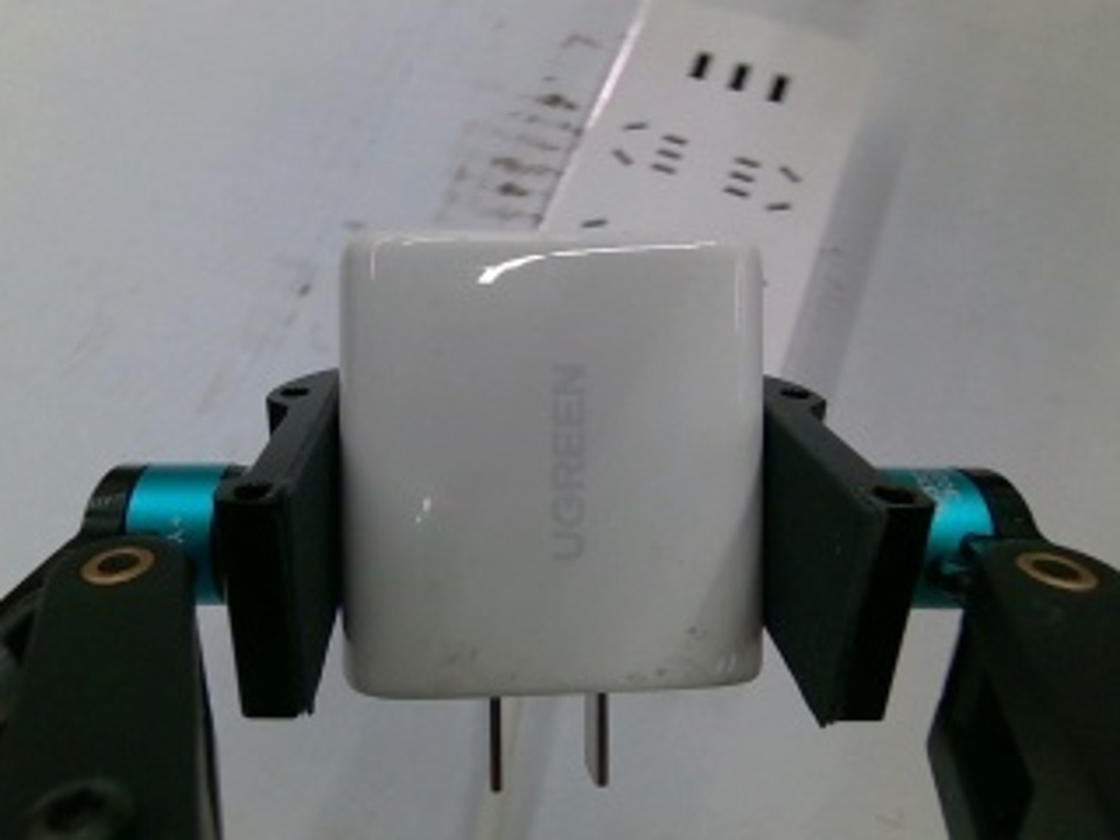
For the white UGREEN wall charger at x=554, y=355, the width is 1.9 inches.
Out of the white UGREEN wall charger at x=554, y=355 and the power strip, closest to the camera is the white UGREEN wall charger.
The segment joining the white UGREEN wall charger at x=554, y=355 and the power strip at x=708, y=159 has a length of 7.9 inches.
